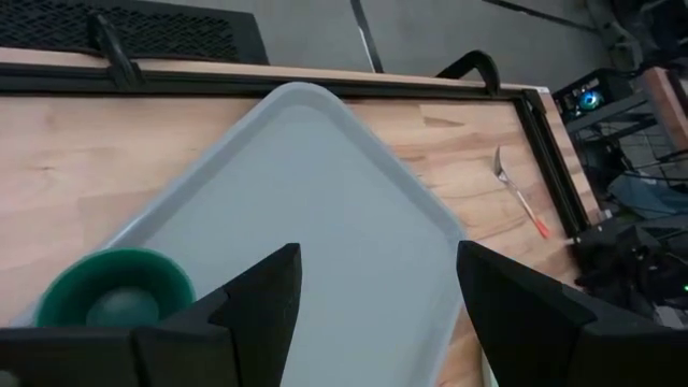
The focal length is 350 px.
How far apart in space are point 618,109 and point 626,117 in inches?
31.39

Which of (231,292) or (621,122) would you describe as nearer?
(231,292)

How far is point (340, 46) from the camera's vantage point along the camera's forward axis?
69.92 inches

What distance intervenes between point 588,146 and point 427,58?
4.750 ft

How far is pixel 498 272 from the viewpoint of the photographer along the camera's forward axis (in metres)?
0.08

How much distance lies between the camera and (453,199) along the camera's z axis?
0.55 m

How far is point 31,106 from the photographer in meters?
0.30

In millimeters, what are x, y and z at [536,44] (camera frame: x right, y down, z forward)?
(1762, -1417, 3205)

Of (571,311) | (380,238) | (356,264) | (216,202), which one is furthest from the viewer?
(380,238)

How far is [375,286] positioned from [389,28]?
6.521 feet

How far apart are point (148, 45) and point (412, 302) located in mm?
655

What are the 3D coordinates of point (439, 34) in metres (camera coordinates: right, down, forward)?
(0.620, -1.095, 2.338)

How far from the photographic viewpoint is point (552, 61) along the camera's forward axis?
3.26 metres

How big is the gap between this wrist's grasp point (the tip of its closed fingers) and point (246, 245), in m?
0.27

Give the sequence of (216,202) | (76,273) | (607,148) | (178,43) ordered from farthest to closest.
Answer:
(607,148) > (178,43) > (216,202) > (76,273)

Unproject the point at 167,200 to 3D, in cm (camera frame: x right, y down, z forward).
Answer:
(-16.2, 0.3, 31.2)

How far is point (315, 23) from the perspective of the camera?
1736 millimetres

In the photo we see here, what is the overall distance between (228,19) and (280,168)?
1.763ft

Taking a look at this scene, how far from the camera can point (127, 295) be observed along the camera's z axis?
28.7 cm

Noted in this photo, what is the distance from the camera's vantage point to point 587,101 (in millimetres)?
2421

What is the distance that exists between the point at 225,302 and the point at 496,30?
3347mm

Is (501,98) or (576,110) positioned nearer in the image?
(501,98)

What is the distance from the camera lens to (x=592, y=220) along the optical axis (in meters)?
0.76

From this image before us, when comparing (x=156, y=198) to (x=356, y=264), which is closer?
(x=156, y=198)

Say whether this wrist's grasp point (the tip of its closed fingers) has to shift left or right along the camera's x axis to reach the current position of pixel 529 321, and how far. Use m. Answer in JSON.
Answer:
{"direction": "right", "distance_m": 0.027}

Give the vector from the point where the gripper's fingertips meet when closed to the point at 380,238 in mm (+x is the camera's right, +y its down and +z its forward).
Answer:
(32, 34, 339)

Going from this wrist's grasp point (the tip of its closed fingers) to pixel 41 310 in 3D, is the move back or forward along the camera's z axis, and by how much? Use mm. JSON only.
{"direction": "forward", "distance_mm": 74}
